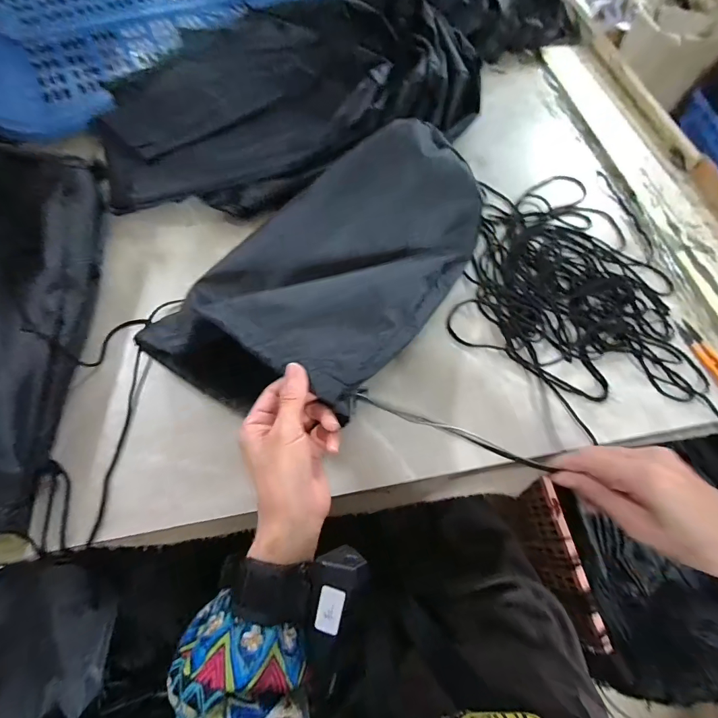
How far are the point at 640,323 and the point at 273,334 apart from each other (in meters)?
0.448

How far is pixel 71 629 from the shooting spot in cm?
58.7

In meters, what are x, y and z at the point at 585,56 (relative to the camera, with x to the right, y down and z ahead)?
(0.452, -0.602, 0.722)

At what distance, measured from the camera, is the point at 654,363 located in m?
0.443

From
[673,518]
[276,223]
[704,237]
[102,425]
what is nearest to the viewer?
[673,518]

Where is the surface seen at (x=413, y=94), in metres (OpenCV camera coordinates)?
(0.079, -0.379, 0.528)

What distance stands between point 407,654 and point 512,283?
17.34 inches

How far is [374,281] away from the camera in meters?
0.412

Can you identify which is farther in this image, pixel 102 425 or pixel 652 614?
pixel 652 614

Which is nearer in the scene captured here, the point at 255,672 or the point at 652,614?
the point at 255,672

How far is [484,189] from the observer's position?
0.564 meters

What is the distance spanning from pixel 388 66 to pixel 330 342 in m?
0.462

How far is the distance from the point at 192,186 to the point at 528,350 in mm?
501

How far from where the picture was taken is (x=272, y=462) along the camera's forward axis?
0.279m

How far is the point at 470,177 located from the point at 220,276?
32.8cm

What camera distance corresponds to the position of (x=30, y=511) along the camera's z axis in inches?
14.27

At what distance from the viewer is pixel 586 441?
402 mm

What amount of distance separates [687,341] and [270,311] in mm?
509

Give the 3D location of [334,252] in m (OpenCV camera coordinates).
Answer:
(-0.030, -0.135, 0.473)

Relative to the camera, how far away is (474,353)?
17.66 inches

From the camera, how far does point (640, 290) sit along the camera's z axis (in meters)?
0.481

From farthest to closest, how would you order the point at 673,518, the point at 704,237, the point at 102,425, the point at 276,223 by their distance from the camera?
the point at 704,237
the point at 276,223
the point at 102,425
the point at 673,518

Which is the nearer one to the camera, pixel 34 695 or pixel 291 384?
pixel 291 384
